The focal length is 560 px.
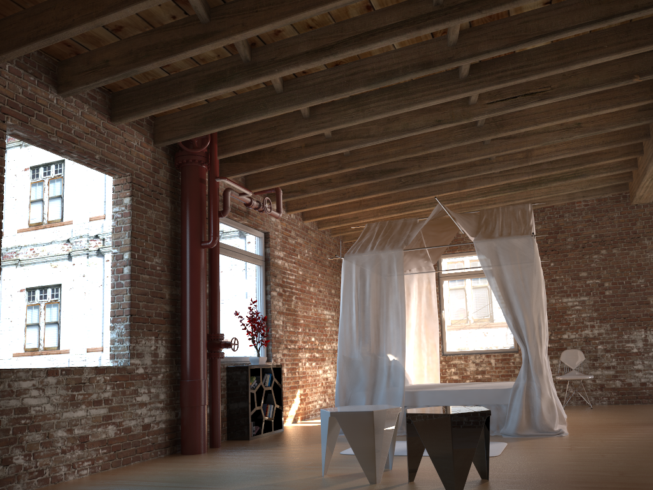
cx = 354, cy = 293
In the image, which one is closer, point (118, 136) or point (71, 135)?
point (71, 135)

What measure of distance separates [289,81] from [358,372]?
3235 millimetres

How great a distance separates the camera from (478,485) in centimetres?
364

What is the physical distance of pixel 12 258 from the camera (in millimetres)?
20433

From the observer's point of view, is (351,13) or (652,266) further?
(652,266)

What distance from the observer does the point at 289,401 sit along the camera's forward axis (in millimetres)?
8044

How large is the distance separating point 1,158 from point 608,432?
598 cm

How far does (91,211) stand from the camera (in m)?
19.4

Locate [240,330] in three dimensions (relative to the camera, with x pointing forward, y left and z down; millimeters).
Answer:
(7113, 1445, 461)

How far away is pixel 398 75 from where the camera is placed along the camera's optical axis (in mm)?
4843

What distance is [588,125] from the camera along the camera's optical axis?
6509mm

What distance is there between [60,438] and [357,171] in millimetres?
4728

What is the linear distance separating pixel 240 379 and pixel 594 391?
18.7 ft

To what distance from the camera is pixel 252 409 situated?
6.53 metres

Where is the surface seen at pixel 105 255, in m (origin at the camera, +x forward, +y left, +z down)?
(18.95, 8.39, -1.28)

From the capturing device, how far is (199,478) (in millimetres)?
4252

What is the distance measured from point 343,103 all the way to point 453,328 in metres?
5.26

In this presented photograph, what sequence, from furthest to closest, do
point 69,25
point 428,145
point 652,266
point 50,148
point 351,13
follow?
1. point 652,266
2. point 428,145
3. point 50,148
4. point 351,13
5. point 69,25

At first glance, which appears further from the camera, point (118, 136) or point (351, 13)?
point (118, 136)

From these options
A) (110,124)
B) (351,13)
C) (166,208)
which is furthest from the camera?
(166,208)

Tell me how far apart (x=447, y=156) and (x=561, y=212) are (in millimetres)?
3283

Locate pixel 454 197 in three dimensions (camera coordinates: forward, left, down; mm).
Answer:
(8762, -1549, -1498)

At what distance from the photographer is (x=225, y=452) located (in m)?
5.53
